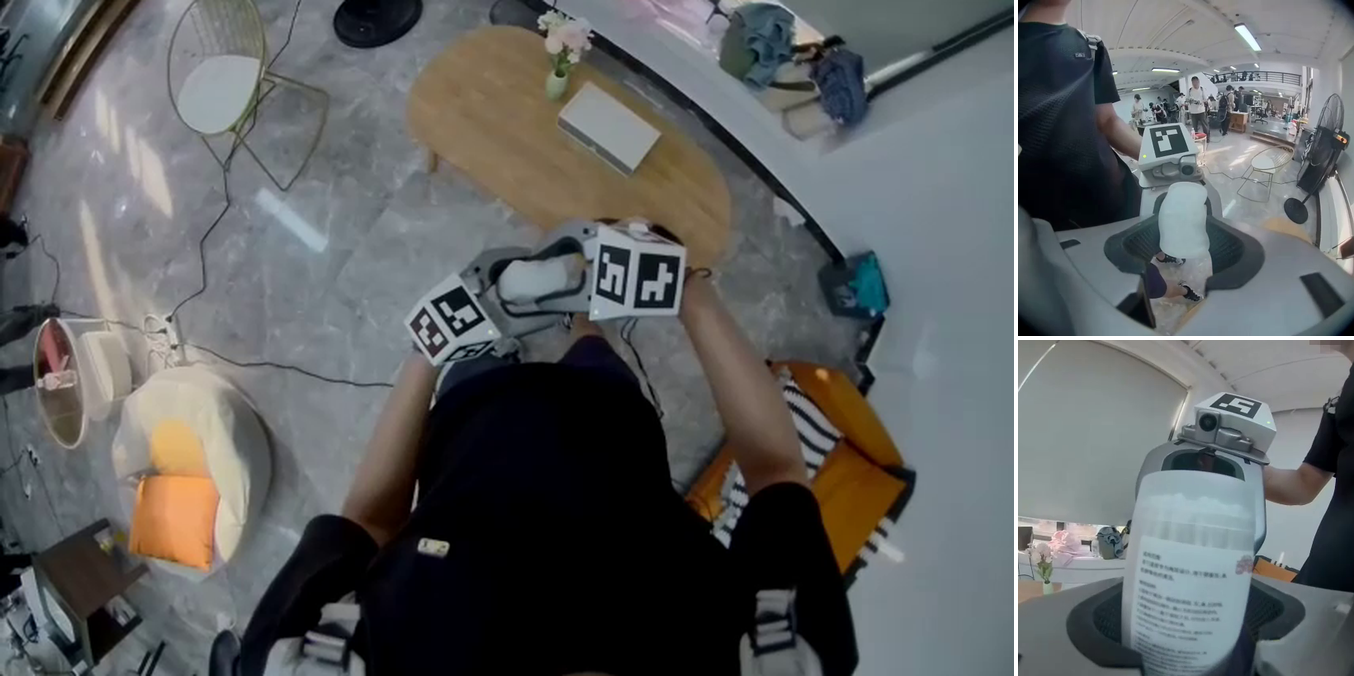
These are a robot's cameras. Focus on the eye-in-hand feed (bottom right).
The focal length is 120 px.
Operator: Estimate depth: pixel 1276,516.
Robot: Looks like 136.7 cm.
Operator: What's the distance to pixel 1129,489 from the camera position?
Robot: Close to 129.0 cm.
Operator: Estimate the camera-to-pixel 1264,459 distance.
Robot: Its depth is about 12.4 cm.
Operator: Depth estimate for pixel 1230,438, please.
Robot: About 12.4 cm from the camera.
